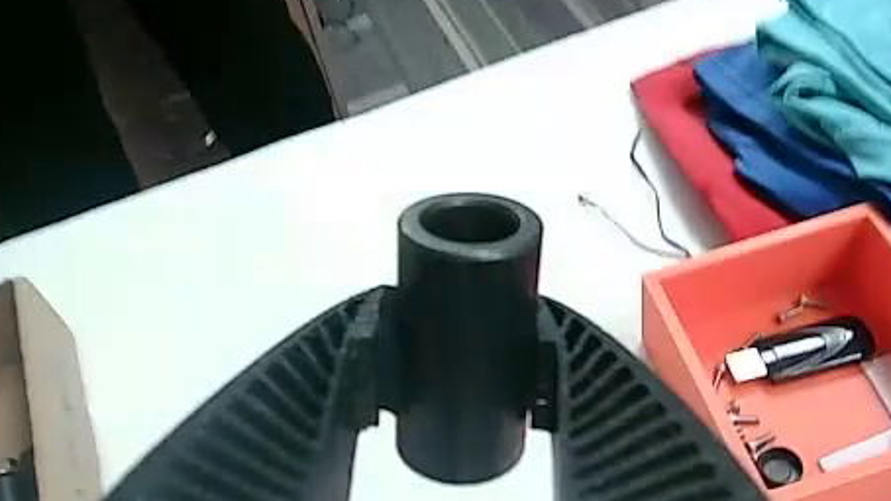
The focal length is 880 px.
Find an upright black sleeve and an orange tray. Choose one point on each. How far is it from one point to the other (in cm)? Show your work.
Upright black sleeve: pixel (468, 307), depth: about 12.0 cm
Orange tray: pixel (709, 307), depth: about 37.8 cm
Difference across the image: about 10.2 cm
Depth difference = 37.8 - 12.0 = 25.8 cm
Total distance = sqrt(difference across the image^2 + depth difference^2) = sqrt(10.2^2 + 25.8^2) = 27.7 cm
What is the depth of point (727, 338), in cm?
38.3
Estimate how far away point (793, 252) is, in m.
0.368
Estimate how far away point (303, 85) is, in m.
1.166
